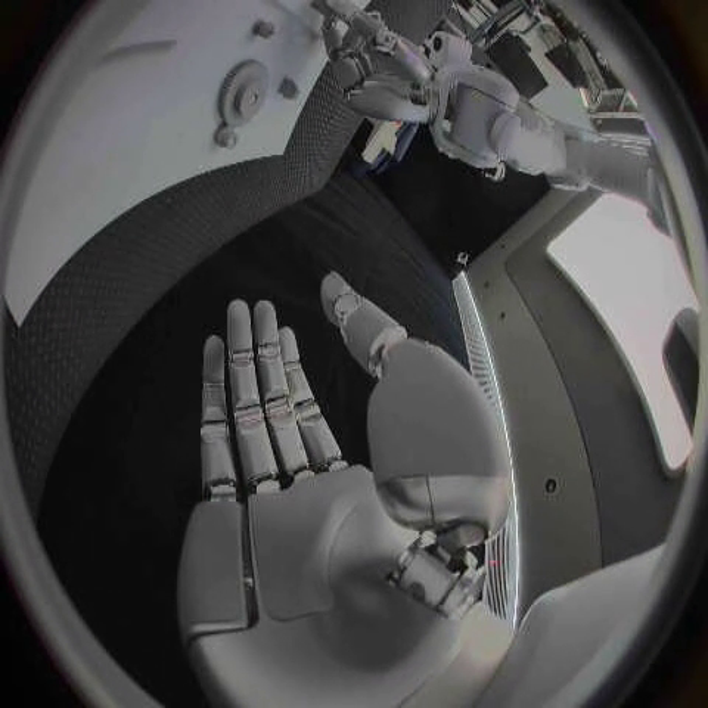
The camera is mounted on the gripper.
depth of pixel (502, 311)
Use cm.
202.5 cm.

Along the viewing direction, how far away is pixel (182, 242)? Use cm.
18.7 cm.

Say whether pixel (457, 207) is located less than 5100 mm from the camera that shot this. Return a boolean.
True

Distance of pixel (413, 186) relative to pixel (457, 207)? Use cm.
66.4 cm.

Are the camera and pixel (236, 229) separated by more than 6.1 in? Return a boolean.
True

